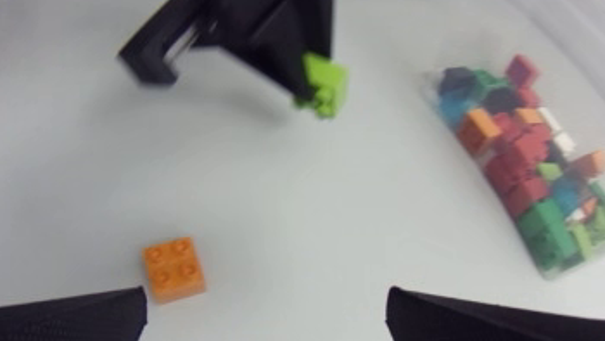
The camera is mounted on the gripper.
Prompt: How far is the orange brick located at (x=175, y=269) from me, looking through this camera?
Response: Maybe 0.226 m.

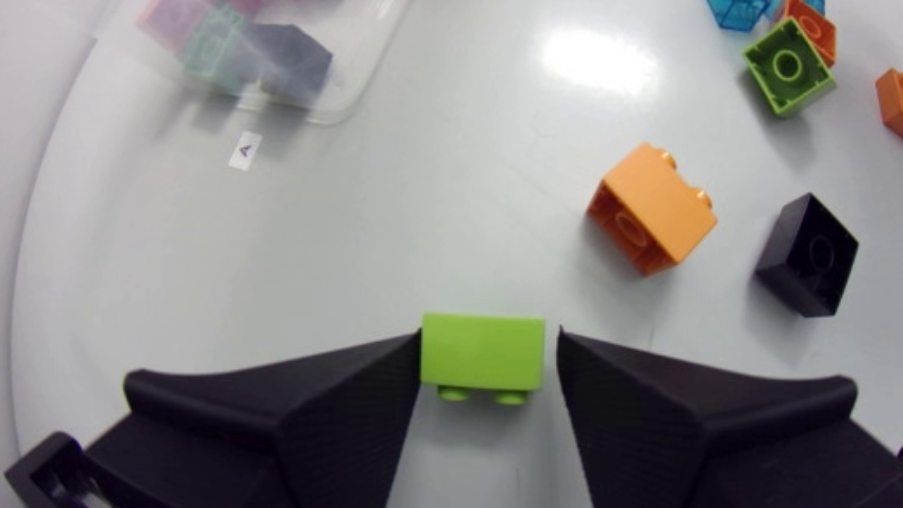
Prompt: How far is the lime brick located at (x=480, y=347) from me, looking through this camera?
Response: Maybe 0.091 m.

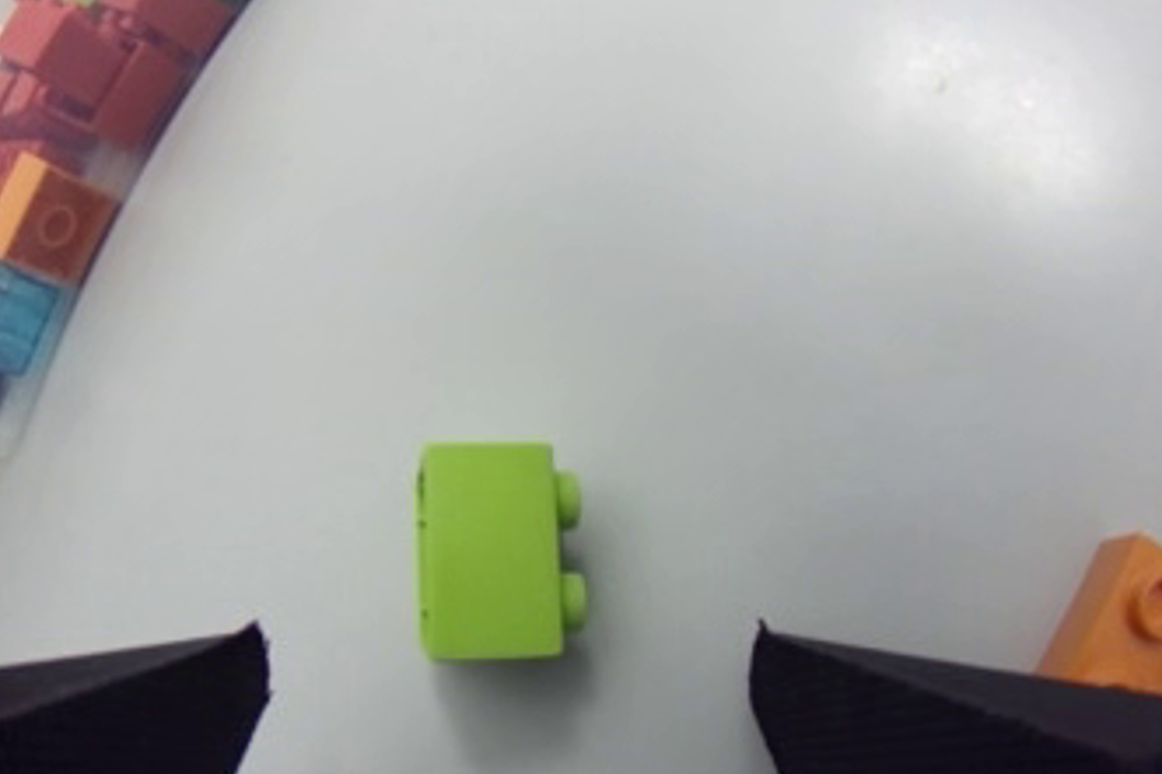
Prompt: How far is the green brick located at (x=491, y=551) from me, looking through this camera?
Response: Maybe 0.112 m.

